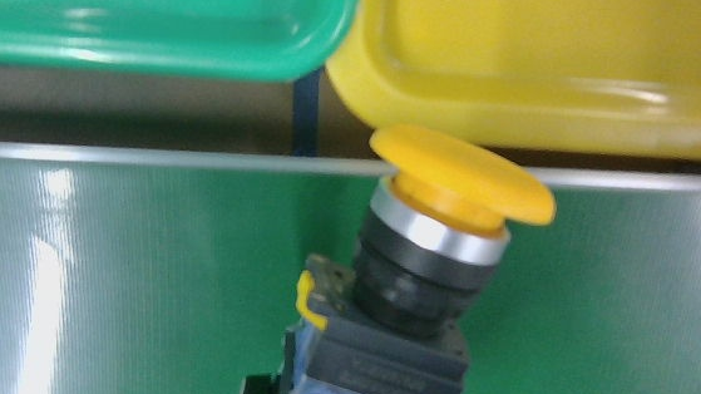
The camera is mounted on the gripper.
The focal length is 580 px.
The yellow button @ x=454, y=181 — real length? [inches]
1.6 in.
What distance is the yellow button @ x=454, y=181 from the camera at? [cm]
12.0 cm.
